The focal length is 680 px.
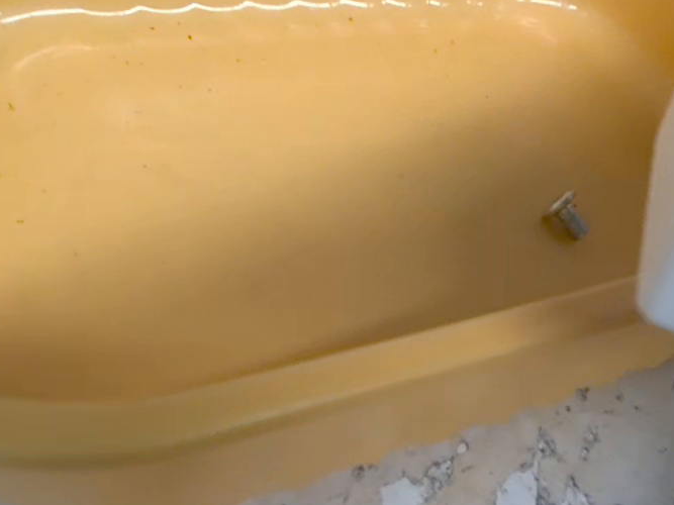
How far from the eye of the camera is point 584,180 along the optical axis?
201 millimetres

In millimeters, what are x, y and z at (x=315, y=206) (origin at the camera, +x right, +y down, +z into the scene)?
(-4, -10, 181)

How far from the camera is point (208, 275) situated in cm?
16.5

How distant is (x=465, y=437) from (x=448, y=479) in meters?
0.011

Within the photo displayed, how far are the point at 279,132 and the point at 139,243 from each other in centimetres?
4.9

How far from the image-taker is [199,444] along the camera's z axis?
0.077 metres

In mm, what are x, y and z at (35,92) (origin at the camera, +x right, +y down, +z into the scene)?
(-73, -36, 189)

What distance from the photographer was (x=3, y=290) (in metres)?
0.157

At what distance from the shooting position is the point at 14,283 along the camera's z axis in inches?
6.22

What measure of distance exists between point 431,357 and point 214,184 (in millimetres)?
108

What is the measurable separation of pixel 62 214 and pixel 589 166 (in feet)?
0.479

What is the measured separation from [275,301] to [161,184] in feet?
0.134

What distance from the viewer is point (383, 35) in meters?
0.224

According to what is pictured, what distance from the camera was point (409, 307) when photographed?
16.7 cm

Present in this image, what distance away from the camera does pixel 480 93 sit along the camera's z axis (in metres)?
0.217

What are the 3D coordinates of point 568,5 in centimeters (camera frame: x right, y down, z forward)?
(8.4, -8.2, 24.3)

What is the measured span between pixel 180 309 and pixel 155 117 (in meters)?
0.056

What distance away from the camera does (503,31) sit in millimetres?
237
